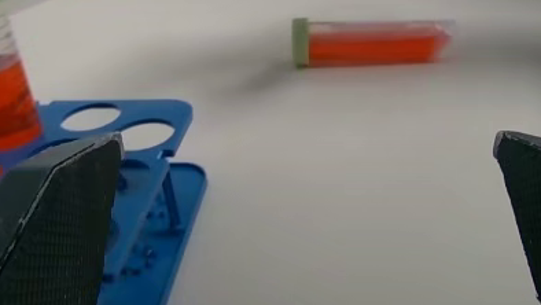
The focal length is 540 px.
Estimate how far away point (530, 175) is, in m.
0.087
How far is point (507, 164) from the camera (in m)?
0.094
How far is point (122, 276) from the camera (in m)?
0.210
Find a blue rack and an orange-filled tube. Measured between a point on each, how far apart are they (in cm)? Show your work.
Blue rack: at (146, 260), depth ≈ 21.9 cm
Orange-filled tube: at (320, 43), depth ≈ 38.1 cm
Difference across the image ≈ 13.8 cm
Depth difference = 38.1 − 21.9 = 16.2 cm
Total distance = √(difference across the image² + depth difference²) = √(13.8² + 16.2²) = 21.3 cm
